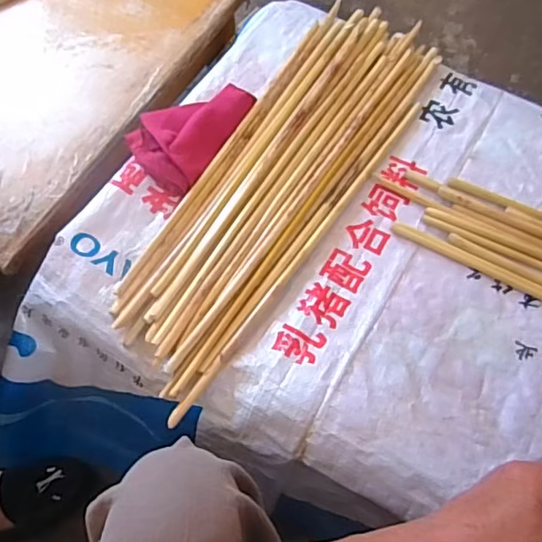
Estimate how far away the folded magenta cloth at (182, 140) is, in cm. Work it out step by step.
Endpoints: (232, 84), (157, 184)
True span ≈ 13.9 cm
Span in pixels = √((232 − 157)² + (184 − 84)²) = 125 px
Focal length ≈ 550 px
Distance from the camera = focal length × true span ÷ span in pixels = 550 × 13.9 ÷ 125 = 61.2 cm
